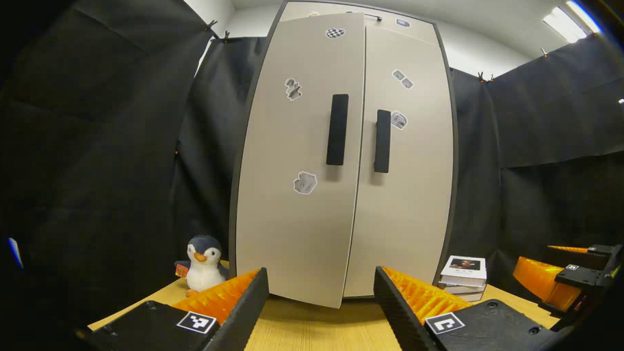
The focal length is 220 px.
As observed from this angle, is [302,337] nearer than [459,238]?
Yes

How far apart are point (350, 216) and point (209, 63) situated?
110.9 centimetres

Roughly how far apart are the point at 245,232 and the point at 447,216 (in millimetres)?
494

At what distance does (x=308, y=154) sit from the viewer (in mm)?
448

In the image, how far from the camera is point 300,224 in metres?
0.446

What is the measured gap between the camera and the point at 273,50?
47.9cm

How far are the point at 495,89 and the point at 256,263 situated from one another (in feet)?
5.422

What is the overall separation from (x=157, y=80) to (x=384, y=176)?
101.2 centimetres

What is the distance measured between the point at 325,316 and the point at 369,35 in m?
0.878

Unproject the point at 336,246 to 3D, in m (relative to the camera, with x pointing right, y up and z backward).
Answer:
(0.050, -0.170, -0.435)

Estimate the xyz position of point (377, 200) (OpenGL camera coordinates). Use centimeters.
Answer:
(13.8, -6.2, -44.8)

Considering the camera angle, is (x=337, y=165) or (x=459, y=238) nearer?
(x=337, y=165)

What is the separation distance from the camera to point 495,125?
97.7cm

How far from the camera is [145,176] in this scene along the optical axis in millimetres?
724

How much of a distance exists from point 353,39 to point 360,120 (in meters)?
0.244

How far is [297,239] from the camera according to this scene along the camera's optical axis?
1.462ft

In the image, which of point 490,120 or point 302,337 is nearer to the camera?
point 302,337

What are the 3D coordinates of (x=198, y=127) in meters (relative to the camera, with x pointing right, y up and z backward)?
(-0.538, 0.253, -0.914)

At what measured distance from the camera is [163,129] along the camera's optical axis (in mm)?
799

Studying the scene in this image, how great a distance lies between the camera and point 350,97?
1.419 feet

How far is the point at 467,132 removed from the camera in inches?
39.04
